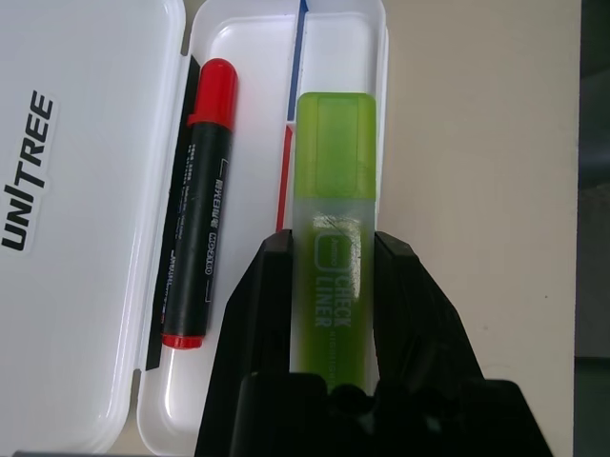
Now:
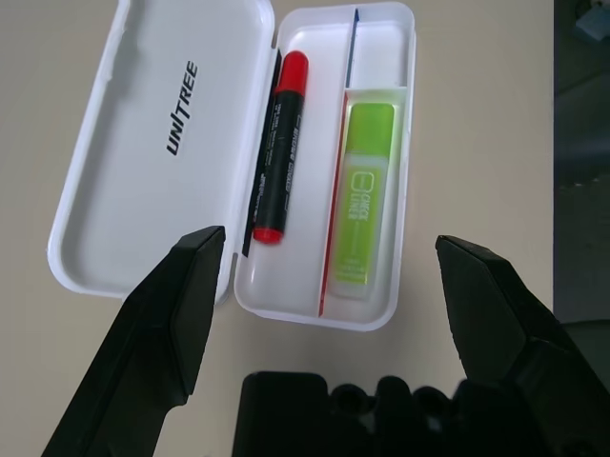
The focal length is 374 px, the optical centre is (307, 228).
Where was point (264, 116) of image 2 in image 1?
[173, 162]
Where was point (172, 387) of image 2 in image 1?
on the gripper
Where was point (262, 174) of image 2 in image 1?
[172, 252]
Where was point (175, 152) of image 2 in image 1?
[21, 246]
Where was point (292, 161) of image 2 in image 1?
[214, 229]
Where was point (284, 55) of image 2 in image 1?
[201, 66]
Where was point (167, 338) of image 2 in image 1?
on the gripper
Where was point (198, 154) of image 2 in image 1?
[65, 238]
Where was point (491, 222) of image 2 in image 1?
[494, 323]
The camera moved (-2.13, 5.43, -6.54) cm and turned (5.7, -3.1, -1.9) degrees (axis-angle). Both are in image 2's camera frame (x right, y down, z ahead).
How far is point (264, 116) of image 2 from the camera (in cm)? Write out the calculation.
In image 1: (173, 162)
Lens distortion: small
Without the rotation = (173, 162) rotated by (-5.7, 3.1, 1.9) degrees = (199, 197)
Parallax in y = 197 − 116 = 81 px
Pixels from centre = 197 − 228 = -31 px
Depth = (focal length × move down − pixels from centre × move ahead) / parallax = (374 × 5.43 − (-31) × (-6.54)) / 81 = (2030.82 − 202.74) / 81 = 1828.08 / 81 = 22.6 cm
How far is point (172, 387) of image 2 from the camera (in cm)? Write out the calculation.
In image 1: it moves with the camera, so can't triangulate
Estimated depth ≈ 8.5 cm
